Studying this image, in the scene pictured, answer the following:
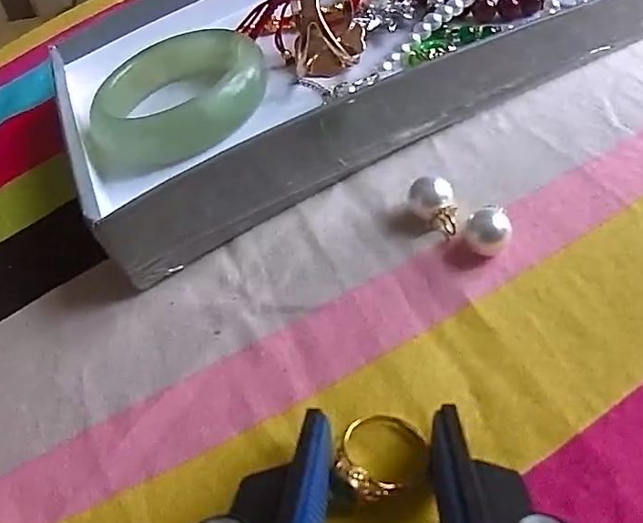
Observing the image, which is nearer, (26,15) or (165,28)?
(165,28)

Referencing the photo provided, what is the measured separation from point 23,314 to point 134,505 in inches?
3.55

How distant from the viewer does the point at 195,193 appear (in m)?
0.159

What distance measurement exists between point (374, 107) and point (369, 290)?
2.25 inches

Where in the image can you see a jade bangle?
(179, 100)

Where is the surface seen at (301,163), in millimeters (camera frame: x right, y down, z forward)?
(-6, -30, 171)

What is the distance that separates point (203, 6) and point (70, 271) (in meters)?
0.170

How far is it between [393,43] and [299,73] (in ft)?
0.165

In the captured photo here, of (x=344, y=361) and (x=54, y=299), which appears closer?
(x=344, y=361)

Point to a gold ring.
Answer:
(375, 453)

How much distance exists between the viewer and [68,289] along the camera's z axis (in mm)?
185

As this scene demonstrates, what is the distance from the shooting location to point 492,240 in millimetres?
150

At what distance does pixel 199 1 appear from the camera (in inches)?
11.03

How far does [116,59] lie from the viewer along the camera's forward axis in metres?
0.268

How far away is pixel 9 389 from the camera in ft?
0.536

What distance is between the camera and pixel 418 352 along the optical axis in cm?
14.2

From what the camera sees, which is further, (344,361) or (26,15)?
(26,15)

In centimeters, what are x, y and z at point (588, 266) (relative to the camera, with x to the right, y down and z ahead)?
(7.5, 0.1, 14.7)

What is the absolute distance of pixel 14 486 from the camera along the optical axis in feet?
0.460
